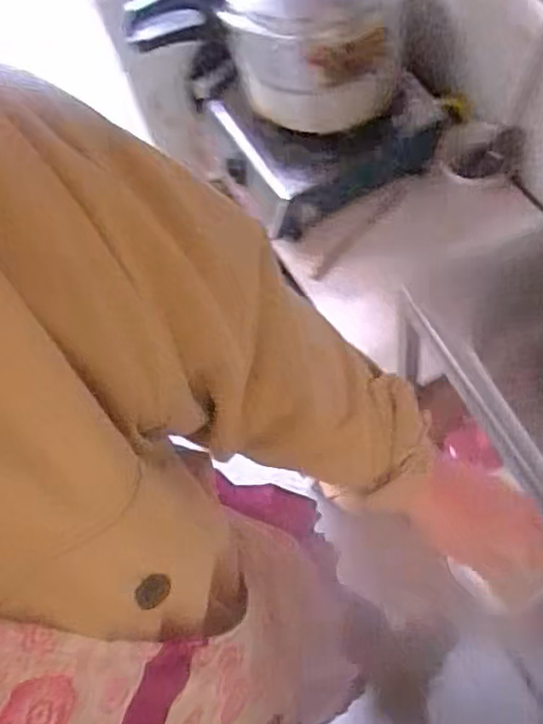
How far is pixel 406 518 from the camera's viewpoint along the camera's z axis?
1.309m

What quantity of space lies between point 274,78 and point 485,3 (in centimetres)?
36.1

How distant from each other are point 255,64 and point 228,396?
0.914m

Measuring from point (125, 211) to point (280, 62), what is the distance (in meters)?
0.930

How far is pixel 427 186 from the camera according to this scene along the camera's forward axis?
4.266 feet

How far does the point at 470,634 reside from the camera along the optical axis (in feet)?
3.887

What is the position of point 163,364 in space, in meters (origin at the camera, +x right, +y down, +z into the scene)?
(-0.041, 0.006, 0.280)

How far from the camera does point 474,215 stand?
1.246m

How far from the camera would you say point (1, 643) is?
21.3 centimetres

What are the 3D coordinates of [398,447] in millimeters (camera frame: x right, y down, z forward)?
(95, 67, 472)

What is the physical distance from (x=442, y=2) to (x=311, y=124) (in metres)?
0.287

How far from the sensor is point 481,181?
126.0cm

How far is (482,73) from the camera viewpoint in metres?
1.240

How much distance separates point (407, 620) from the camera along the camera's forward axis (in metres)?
1.266

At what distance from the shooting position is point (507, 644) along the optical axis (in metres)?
1.138

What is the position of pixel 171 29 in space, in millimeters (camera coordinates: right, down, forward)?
(-132, -470, 1157)
